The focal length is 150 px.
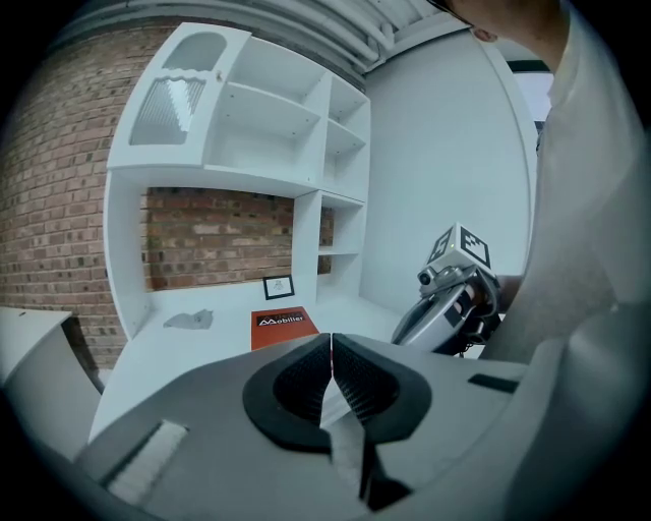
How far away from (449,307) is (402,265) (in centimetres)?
85.0

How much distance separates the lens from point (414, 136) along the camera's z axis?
0.757m

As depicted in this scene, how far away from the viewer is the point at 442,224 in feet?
2.347

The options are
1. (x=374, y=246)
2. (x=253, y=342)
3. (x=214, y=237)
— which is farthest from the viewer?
(x=374, y=246)

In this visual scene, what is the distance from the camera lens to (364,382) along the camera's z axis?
0.227 feet

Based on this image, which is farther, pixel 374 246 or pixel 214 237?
pixel 374 246

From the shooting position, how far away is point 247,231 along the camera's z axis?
718 millimetres

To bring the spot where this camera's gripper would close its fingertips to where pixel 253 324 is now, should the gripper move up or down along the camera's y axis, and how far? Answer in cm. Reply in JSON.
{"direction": "down", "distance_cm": 13.3}

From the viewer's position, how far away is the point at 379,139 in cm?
94.4

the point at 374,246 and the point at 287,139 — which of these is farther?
the point at 374,246

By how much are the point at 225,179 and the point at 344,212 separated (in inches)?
24.34

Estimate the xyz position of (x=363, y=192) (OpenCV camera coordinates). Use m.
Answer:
(0.187, -0.330, 0.750)

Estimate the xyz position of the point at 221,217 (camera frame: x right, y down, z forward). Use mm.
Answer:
(-499, -185, 629)

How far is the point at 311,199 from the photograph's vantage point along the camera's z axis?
0.625 m

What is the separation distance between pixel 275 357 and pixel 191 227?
0.779m

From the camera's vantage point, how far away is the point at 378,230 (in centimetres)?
102.6

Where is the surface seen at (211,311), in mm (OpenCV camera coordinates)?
(-467, 223, 513)

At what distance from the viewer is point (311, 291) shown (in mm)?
669

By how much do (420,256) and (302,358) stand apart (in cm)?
93.3

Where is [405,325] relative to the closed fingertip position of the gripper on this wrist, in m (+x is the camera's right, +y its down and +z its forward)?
(0.089, 0.032, 0.061)

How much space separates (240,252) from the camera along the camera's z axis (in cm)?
71.2

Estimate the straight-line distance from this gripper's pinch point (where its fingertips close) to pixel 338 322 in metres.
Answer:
0.506

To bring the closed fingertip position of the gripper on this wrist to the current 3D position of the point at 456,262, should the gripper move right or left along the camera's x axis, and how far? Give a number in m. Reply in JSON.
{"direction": "right", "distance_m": 0.156}

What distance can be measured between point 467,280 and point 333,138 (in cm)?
83.3

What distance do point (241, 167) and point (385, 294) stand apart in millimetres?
1114

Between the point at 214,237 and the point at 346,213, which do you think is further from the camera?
the point at 346,213

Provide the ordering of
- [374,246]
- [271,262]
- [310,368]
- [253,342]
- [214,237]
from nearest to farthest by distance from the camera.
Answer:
1. [310,368]
2. [253,342]
3. [214,237]
4. [271,262]
5. [374,246]
